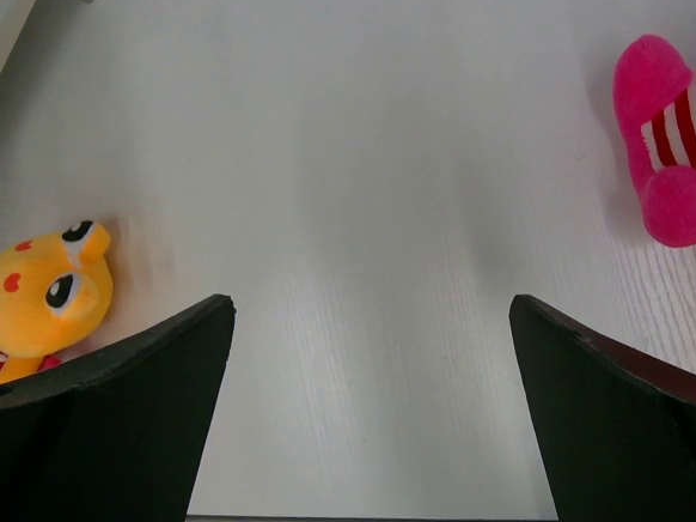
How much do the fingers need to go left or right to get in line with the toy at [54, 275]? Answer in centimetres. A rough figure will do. 27 cm to the left or so.
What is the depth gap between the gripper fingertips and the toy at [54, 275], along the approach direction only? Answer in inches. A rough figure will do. 6 in ahead.
